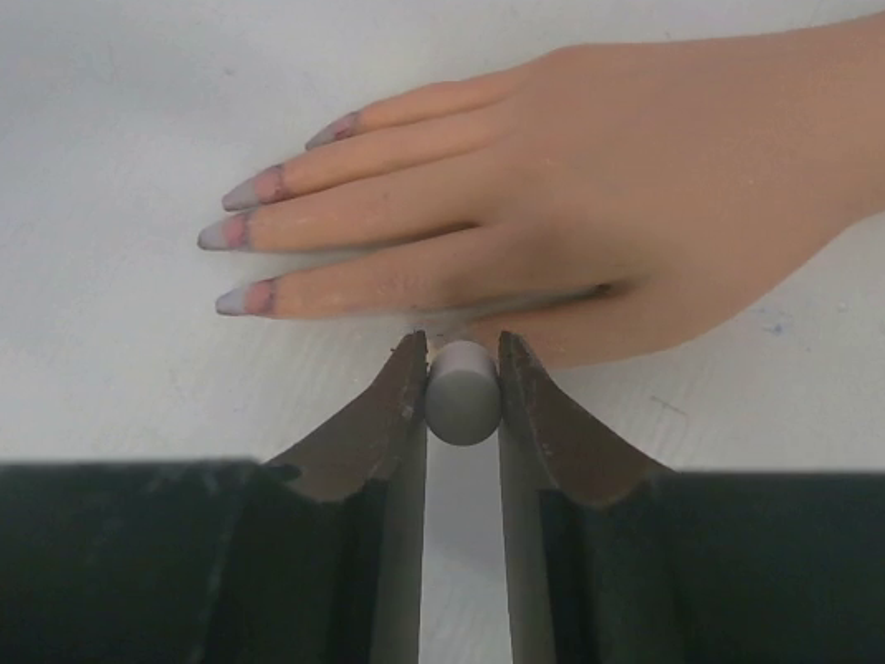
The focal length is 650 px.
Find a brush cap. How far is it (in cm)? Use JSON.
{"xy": [464, 398], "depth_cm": 12.4}
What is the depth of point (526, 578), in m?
0.071
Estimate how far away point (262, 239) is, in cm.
18.2
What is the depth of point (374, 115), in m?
0.187
